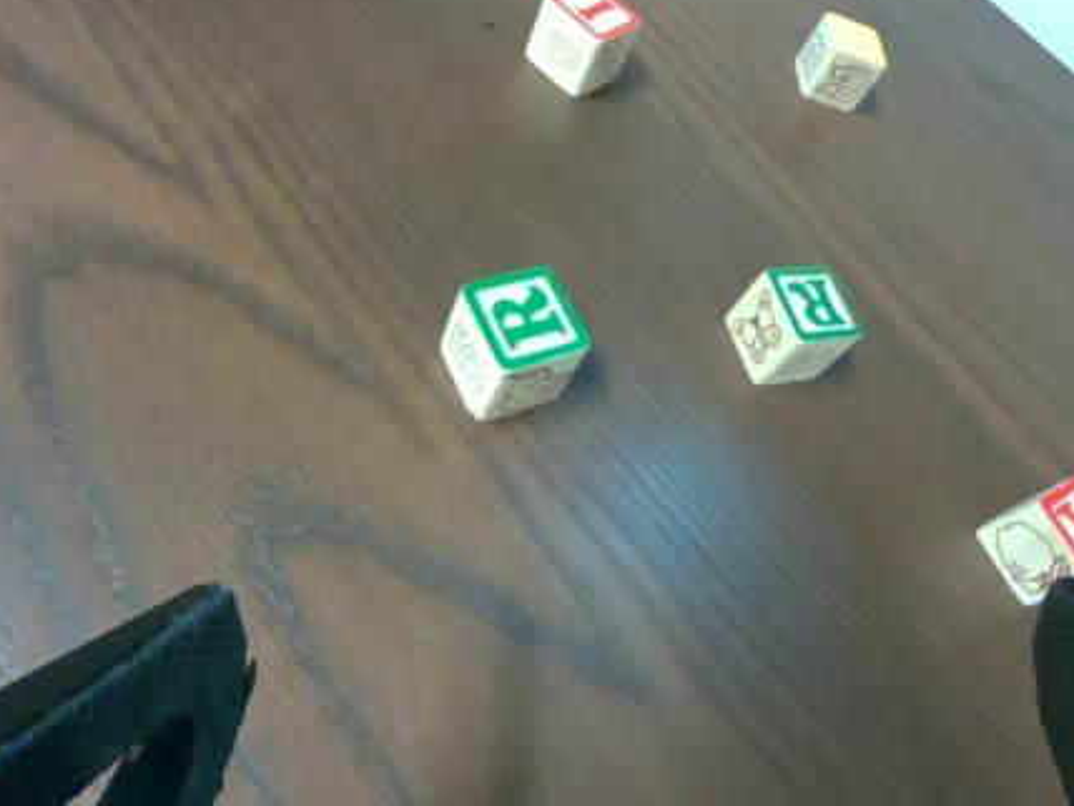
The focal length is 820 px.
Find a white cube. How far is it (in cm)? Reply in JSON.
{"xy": [588, 26], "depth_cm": 31.1}
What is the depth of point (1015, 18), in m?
0.568
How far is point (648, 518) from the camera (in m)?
0.242
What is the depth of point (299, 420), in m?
0.218
